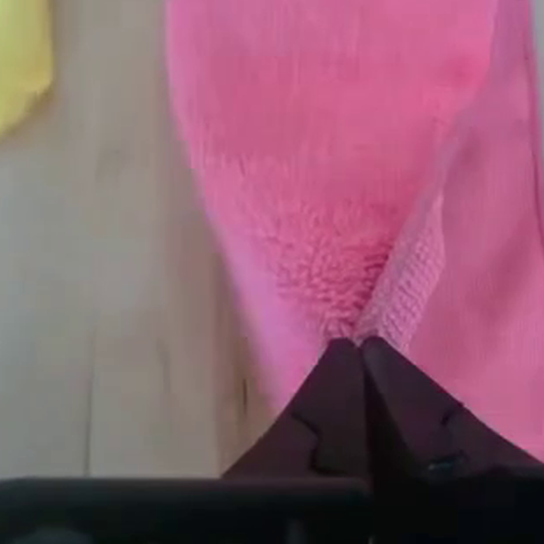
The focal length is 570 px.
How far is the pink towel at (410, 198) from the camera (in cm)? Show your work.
Real size ≈ 13.2 cm
Edges: (210, 218), (542, 185)
Apparent size = √((542 − 210)² + (218 − 185)²) = 334 px
Distance = focal length × real size ÷ apparent size = 570 × 13.2 ÷ 334 = 22.5 cm
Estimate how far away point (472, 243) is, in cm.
21.2
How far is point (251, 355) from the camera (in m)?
0.208
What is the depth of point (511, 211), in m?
0.219
